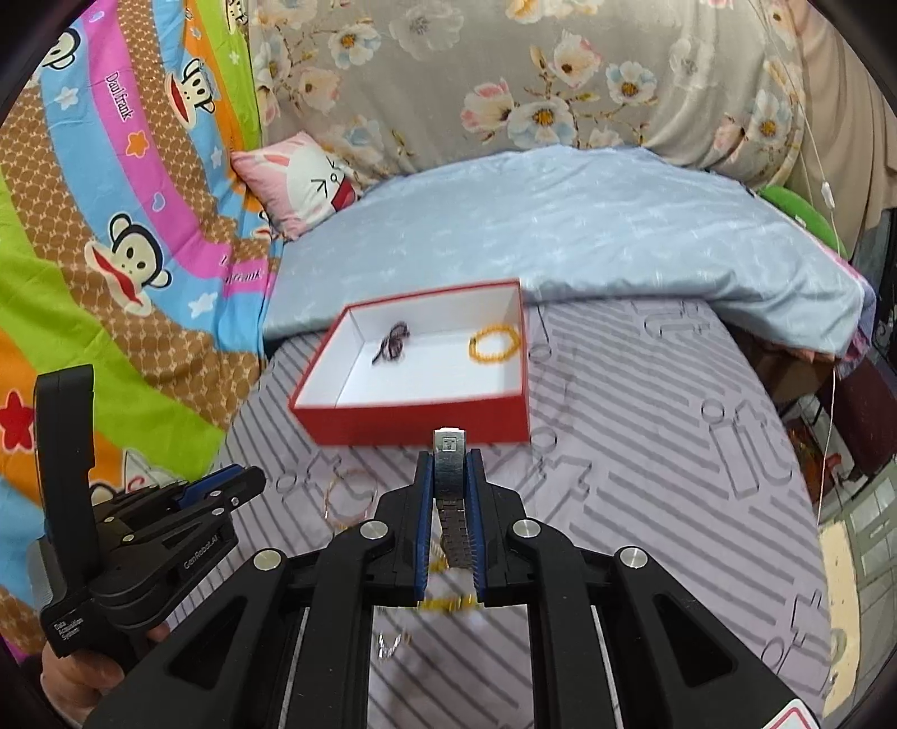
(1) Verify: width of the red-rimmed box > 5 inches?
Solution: yes
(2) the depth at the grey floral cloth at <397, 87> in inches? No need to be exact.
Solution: 31 inches
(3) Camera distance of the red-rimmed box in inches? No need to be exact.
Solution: 16 inches
